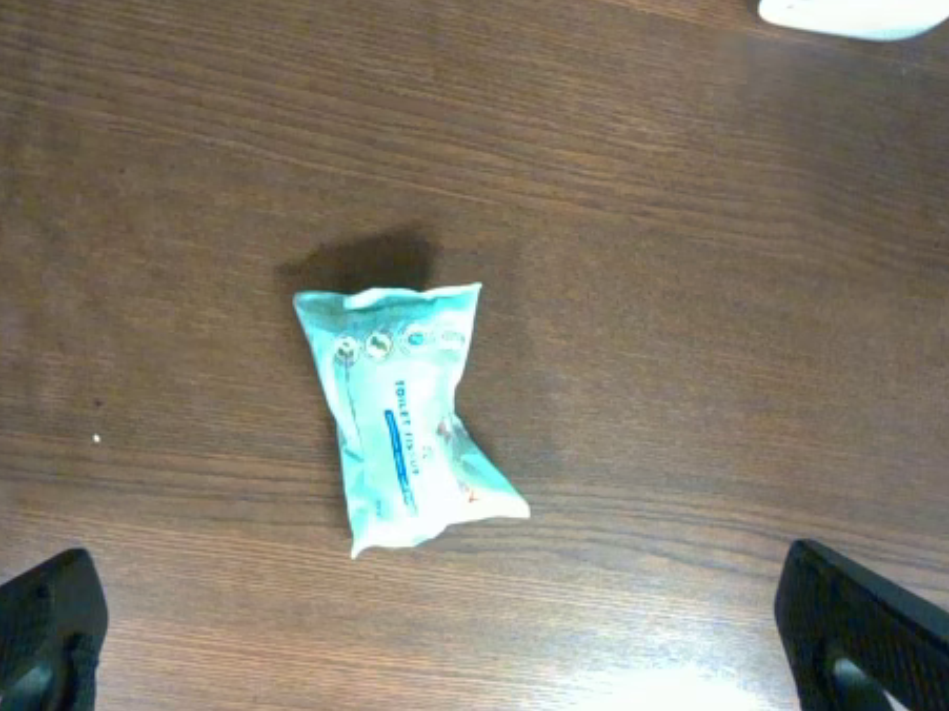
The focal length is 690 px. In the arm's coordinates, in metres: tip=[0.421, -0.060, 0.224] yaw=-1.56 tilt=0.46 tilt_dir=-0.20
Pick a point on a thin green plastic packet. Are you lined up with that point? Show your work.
Thin green plastic packet: pixel (390, 333)
Spot straight below the gripper: (395, 416)
Offset right in the picture ≈ -0.003 m
Offset up in the picture ≈ 0.035 m
Picture right, in the arm's axes = (cos(yaw), sin(yaw)) = (cos(-1.56), sin(-1.56)) = (0.011, -1.000)
Picture up, in the arm's axes = (-sin(yaw), cos(yaw)) = (1.000, 0.011)
Move = offset right · picture right + offset up · picture up = -0.003 · (0.011, -1.000) + 0.035 · (1.000, 0.011) = (0.035, 0.003) m
New position = tip + move = (0.421, -0.060) + (0.035, 0.003) = (0.456, -0.057) m
Length of the move = √(0.035² + 0.003²) = 0.035 m
Lined up (within 0.02 m)? 0.035 ≥ 0.02, so no
